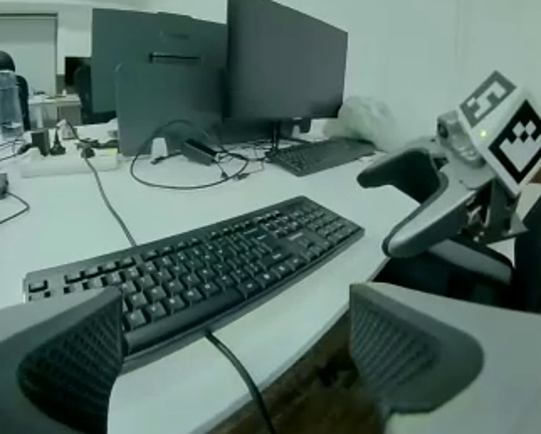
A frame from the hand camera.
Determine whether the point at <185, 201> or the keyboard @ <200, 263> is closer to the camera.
keyboard @ <200, 263>
